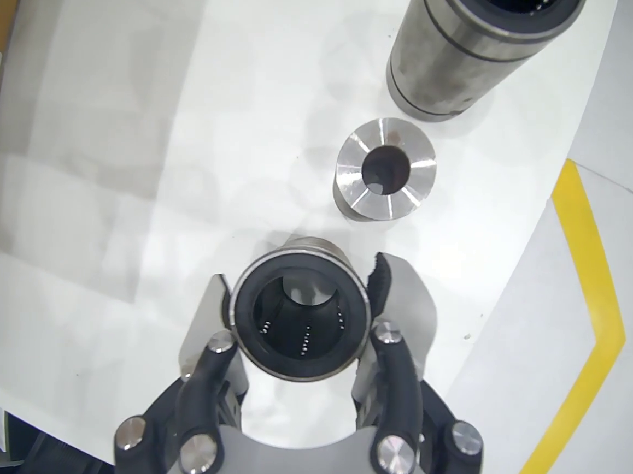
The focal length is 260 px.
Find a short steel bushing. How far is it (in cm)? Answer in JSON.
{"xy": [385, 169], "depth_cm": 10.2}
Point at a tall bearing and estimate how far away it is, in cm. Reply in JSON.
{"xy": [472, 53], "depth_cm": 7.8}
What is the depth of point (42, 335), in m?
0.185
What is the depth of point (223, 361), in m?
0.085
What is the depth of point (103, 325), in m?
0.178
